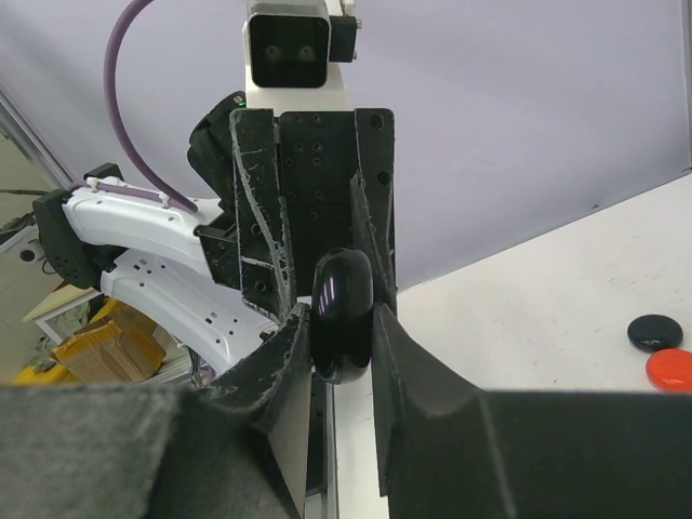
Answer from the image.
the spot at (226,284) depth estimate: 36.8cm.
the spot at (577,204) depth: 78.4cm.
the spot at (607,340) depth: 48.5cm.
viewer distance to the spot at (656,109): 70.6cm.
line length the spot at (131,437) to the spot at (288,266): 14.7cm.
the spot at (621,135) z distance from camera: 72.5cm.
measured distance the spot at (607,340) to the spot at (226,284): 43.0cm.
